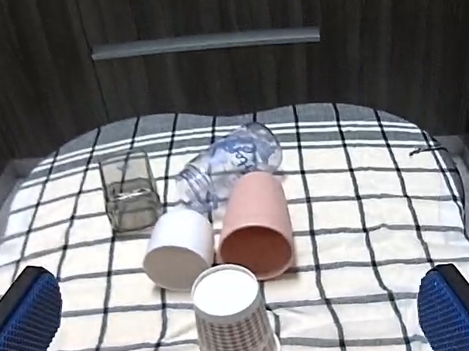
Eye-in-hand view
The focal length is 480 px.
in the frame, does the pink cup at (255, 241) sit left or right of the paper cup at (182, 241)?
right
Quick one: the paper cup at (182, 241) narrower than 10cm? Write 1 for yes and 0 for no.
1
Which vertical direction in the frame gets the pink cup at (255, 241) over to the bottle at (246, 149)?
up
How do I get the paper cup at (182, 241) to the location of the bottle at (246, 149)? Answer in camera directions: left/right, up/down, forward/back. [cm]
right by 6.3 / up by 8.4 / forward by 11.2
